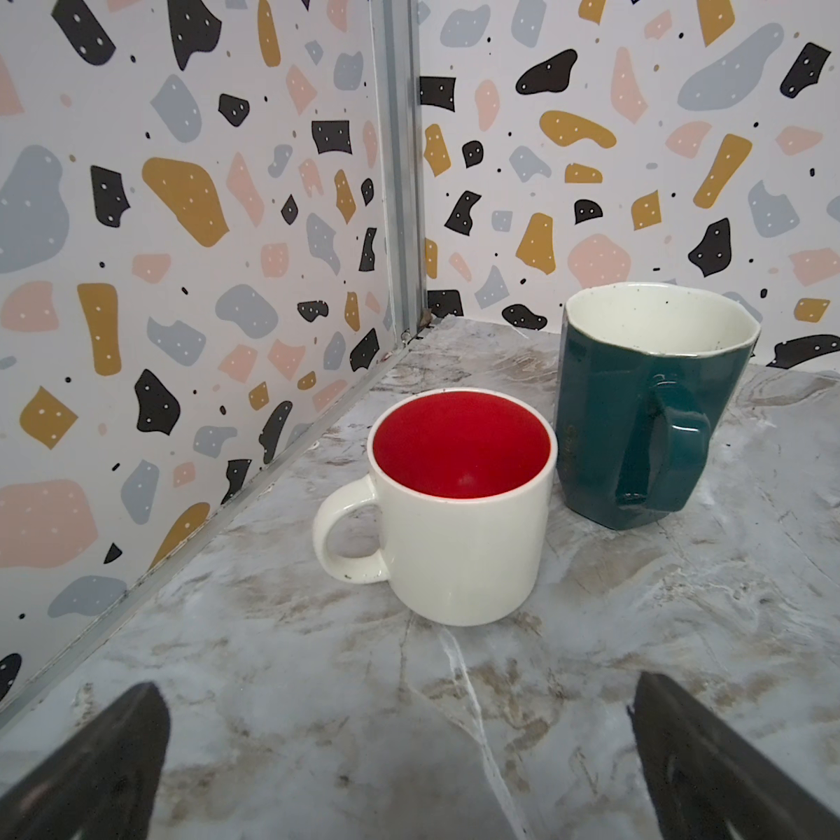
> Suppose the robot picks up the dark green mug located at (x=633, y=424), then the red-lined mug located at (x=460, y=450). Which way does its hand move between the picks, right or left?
Left
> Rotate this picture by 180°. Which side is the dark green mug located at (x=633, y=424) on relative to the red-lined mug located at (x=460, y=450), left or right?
Left
